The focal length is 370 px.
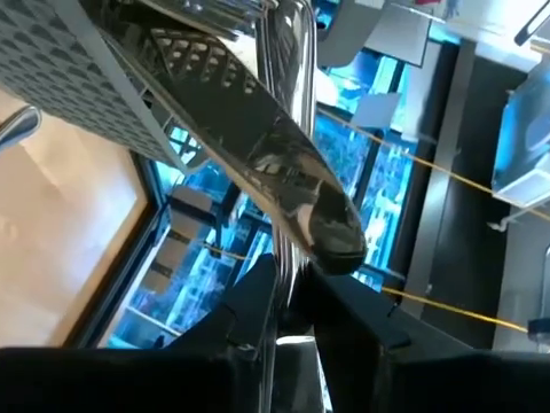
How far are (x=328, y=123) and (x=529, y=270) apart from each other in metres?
2.219

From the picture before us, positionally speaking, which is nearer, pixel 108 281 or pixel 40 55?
pixel 40 55

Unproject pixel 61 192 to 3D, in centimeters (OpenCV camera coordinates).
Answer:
(-19.8, -1.3, 32.8)

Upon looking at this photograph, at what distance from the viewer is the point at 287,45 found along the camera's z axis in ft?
0.313

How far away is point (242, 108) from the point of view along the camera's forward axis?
82 millimetres

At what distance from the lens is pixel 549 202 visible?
345.2 centimetres

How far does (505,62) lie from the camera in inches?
167.44

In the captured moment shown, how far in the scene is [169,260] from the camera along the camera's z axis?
10.449 feet

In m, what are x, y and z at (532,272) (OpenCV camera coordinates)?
(2.162, 0.558, 3.269)

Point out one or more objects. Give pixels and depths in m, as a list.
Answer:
- spoon [267, 161]: 0.078 m

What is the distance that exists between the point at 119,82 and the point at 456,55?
4.957 m

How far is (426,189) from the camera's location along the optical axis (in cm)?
374.0

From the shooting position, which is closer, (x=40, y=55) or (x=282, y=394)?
(x=282, y=394)

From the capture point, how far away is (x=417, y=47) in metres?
3.648

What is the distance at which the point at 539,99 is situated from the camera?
3.606 metres

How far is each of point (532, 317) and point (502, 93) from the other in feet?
7.894

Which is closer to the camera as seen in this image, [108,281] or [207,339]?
[207,339]

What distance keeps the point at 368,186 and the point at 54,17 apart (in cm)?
372.5
